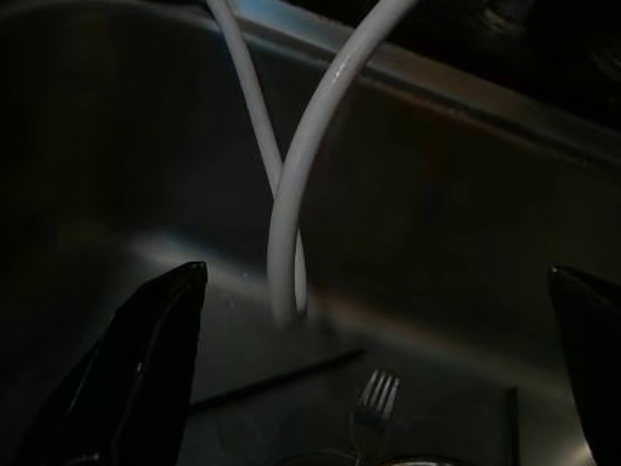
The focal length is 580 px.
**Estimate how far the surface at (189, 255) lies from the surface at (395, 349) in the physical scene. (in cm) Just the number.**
17.7

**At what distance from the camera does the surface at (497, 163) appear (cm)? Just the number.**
35.4

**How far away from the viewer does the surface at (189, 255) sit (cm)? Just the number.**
43.7

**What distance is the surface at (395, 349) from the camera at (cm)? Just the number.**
46.0

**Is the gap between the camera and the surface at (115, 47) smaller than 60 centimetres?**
Yes.

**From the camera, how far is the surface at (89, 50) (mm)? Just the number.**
313

